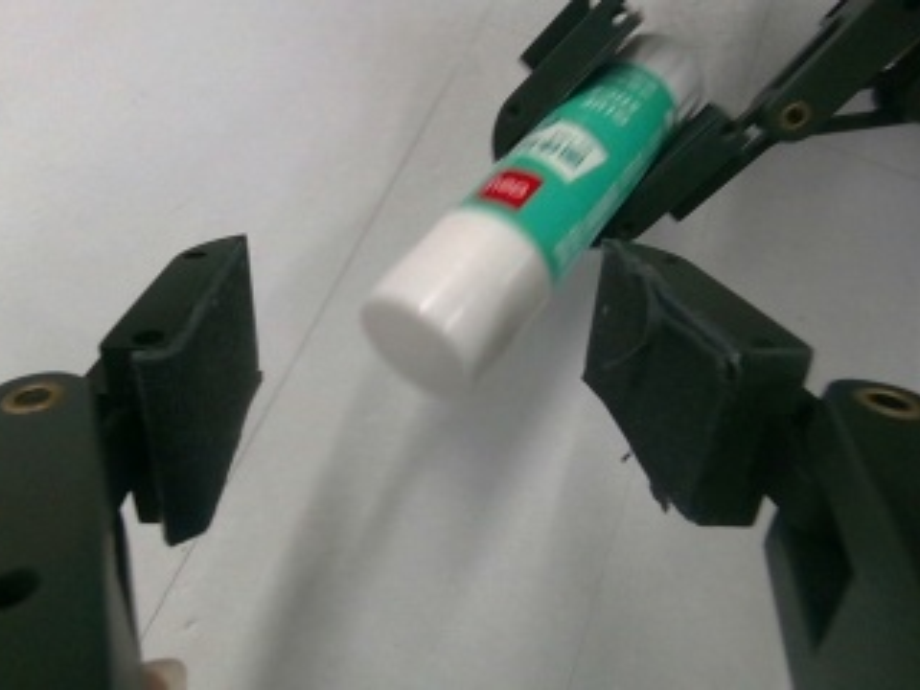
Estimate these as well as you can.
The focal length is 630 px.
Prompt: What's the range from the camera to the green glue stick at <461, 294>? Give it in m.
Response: 0.107m

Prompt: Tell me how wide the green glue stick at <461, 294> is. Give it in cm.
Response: 2.3cm

